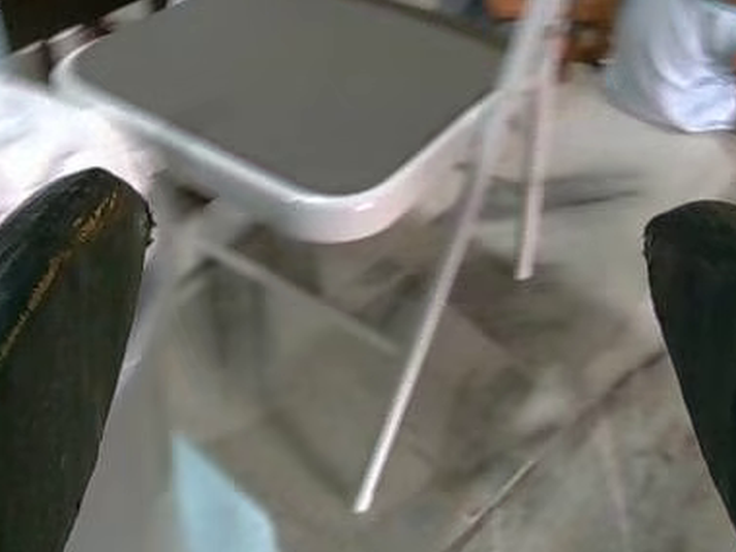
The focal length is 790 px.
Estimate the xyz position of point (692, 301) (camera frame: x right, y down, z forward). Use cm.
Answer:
(3.7, 0.3, 9.2)

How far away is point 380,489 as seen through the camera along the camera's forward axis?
0.91m

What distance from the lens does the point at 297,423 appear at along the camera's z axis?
960 millimetres

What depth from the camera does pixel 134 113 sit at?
690 mm

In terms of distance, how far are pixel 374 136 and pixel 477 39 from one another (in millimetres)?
225

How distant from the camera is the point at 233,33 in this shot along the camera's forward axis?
31.76 inches

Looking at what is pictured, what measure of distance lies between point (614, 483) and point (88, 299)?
924 mm

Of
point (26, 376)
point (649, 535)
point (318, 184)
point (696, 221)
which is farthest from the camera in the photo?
point (649, 535)

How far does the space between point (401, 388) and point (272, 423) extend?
8.51 inches

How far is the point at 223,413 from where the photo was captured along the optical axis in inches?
38.14

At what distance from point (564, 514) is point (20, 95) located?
2.503 ft

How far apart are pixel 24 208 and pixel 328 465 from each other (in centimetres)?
87.2

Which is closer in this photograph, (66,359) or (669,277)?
(66,359)

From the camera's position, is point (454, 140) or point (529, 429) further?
point (529, 429)

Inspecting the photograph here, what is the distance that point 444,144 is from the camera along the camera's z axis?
68.6 cm

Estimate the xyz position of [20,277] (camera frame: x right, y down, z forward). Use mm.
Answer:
(-31, 0, 71)

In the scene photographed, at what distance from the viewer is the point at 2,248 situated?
0.244ft

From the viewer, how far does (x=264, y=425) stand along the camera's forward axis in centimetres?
95.8

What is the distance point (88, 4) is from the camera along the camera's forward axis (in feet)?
2.92

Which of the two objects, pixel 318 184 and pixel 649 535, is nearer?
pixel 318 184

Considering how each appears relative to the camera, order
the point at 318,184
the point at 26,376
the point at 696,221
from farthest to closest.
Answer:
the point at 318,184, the point at 696,221, the point at 26,376

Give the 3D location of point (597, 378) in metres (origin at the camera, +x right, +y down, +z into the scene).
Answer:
(0.289, 0.128, 1.012)

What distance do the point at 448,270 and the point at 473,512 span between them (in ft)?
0.97
